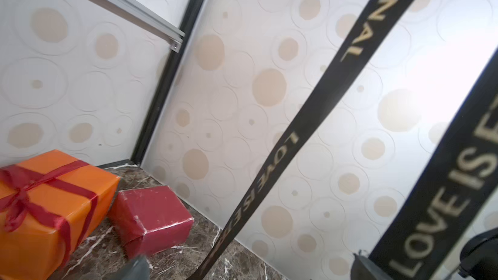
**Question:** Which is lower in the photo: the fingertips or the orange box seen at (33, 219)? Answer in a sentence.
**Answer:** The fingertips are lower in the photo.

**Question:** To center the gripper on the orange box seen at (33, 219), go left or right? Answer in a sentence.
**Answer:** To reach the orange box seen at (33, 219), the hand has to go left.

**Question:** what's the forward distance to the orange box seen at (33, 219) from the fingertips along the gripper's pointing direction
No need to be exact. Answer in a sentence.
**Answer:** Looking down the gripper's axis, the fingertips are behind the orange box seen at (33, 219) by 6 in.

